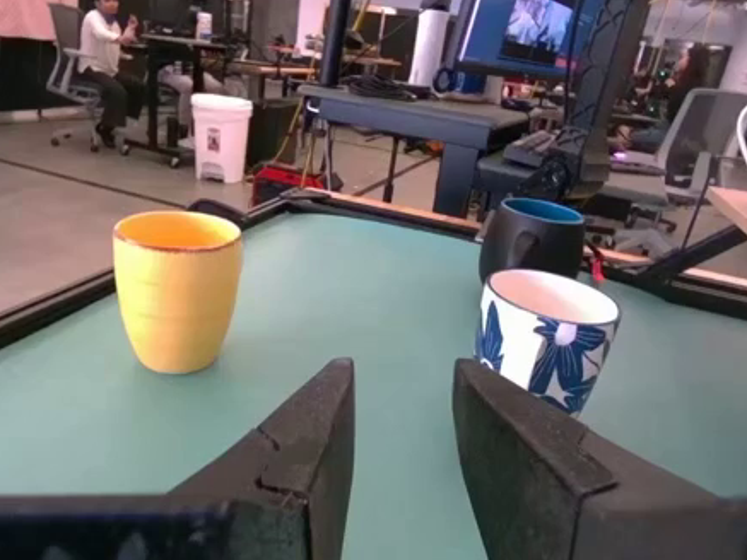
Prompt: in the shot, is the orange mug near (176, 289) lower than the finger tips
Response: No.

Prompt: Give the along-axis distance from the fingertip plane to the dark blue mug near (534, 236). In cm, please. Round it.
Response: About 35cm along the axis.

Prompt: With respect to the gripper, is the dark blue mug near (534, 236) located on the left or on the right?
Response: Easy: right.

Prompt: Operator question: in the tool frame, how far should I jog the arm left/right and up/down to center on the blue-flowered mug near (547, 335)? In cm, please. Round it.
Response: You'd move 10cm to the right and 8cm down.

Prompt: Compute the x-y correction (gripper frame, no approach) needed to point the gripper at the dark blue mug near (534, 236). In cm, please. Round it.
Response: Move the gripper 14cm to the right and 6cm down.

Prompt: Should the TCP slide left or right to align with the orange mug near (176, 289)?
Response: Left!

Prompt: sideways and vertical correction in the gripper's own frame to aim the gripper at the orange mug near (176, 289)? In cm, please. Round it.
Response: In the tool frame, pointing the fingers straight at the orange mug near (176, 289) calls for a shift of 13cm to the left and 7cm down.

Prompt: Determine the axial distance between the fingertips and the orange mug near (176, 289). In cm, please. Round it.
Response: 25cm ahead.

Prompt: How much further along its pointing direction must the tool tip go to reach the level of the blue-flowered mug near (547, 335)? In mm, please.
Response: That'd be 186mm.

